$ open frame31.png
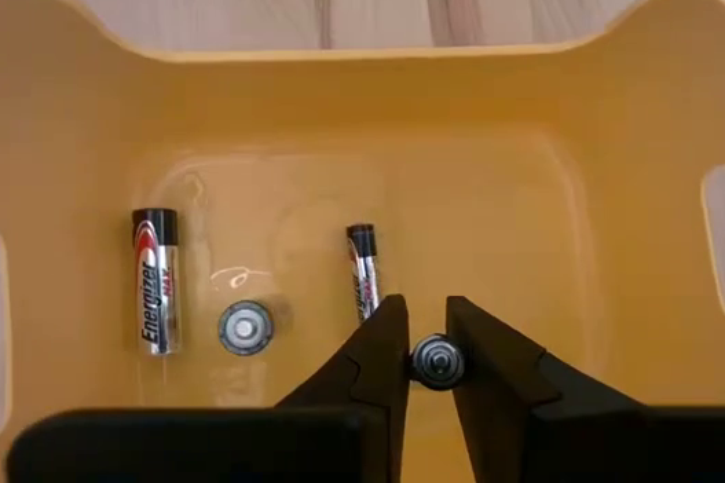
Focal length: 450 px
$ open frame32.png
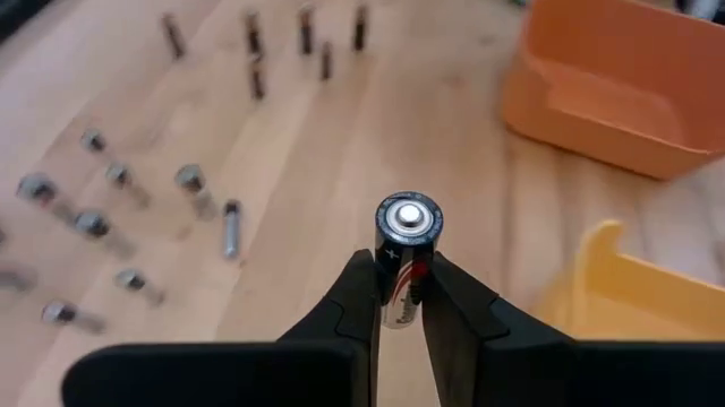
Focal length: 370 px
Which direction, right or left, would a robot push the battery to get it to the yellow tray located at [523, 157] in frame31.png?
right
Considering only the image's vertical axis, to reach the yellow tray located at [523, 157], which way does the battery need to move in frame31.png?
up
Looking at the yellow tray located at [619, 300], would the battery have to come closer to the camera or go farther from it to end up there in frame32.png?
farther
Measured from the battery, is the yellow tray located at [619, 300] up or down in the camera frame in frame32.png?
down
